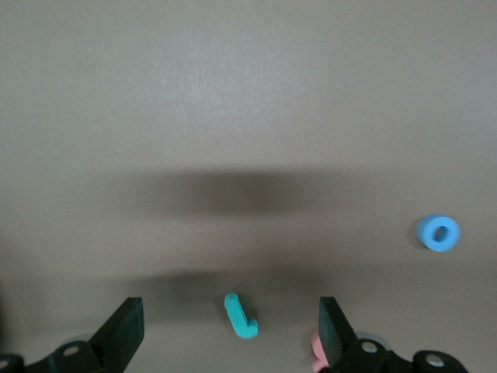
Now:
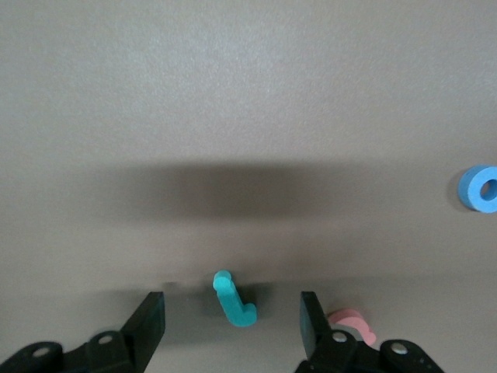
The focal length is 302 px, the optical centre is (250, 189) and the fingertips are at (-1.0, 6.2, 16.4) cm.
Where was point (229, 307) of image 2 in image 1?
[236, 322]
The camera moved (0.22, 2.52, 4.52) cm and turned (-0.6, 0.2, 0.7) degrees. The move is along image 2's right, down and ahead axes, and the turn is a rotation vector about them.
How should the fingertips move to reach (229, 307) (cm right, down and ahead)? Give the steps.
Same point in image 1: (236, 322)
Lens distortion: small
Corrected for the turn = (236, 322) rotated by (0.6, -0.2, -0.7) degrees = (237, 318)
Parallax in y = 318 - 307 = 11 px
Pixels from centre = 318 - 189 = 129 px
Depth = (focal length · move down - pixels from centre · move ahead) / parallax = (302 · 2.52 - 129 · 4.52) / 11 = (761.04 - 583.08) / 11 = 177.96 / 11 = 16.2 cm
Right of the camera = (x - centre x) · depth / focal length = (229 - 250) · 16.2 / 302 = -1.1 cm
Down from the camera = (y - centre y) · depth / focal length = (307 - 189) · 16.2 / 302 = 6.3 cm
From the fingertips = (right, down, depth) - fingertips = (-1.1, 6.3, 16.2) - (-1.0, 6.2, 16.4) = (-0.1, 0.1, -0.2) cm
Between the fingers? yes
